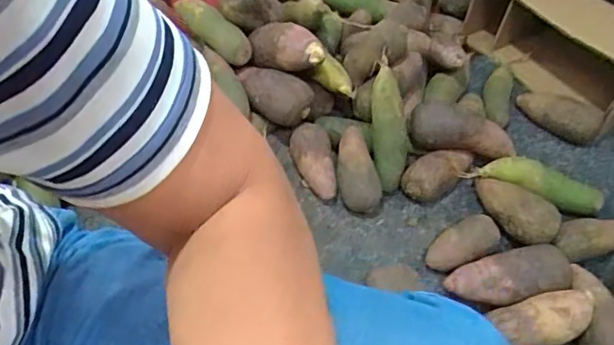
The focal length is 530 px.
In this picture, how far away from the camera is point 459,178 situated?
88.4 cm

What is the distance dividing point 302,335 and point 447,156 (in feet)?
2.295

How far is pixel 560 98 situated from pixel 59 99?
0.981 meters

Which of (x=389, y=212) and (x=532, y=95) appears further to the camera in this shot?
(x=532, y=95)

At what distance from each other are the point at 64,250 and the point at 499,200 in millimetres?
638

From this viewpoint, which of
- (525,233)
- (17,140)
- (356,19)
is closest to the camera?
(17,140)

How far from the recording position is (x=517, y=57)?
3.540 feet

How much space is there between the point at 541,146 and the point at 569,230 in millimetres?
223

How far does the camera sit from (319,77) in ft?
2.952

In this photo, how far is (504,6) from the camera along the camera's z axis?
105.5cm

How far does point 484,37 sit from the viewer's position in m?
1.122

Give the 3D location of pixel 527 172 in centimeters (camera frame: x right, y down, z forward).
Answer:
(35.1, -0.1, 84.2)

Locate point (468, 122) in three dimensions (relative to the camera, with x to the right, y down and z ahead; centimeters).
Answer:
(26.5, -8.2, 86.9)

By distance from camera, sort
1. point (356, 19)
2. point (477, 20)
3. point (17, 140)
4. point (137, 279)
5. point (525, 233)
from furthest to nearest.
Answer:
point (477, 20)
point (356, 19)
point (525, 233)
point (137, 279)
point (17, 140)

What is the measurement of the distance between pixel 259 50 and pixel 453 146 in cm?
36.5

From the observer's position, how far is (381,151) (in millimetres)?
848

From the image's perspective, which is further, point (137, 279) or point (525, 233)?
point (525, 233)

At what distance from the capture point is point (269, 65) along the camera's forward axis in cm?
88.5

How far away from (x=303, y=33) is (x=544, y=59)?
0.531 m

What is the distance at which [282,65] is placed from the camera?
2.829 ft

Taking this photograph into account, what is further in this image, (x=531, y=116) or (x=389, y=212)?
(x=531, y=116)

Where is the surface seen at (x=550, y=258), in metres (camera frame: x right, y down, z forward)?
(0.342, 0.121, 0.743)

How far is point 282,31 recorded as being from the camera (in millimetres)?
838
